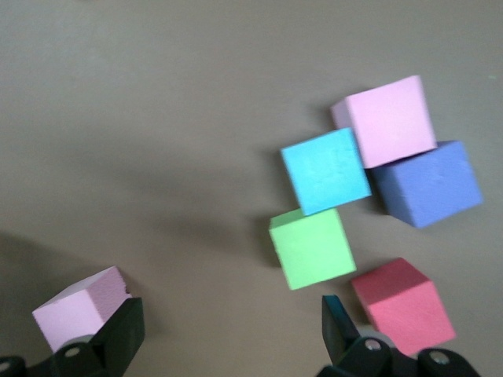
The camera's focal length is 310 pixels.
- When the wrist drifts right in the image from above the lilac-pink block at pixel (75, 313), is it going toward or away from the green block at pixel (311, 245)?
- Toward.
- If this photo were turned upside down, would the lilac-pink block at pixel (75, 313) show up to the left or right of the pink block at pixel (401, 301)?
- Right.
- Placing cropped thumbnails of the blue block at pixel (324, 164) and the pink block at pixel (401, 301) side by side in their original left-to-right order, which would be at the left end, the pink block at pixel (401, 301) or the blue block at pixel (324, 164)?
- The blue block.
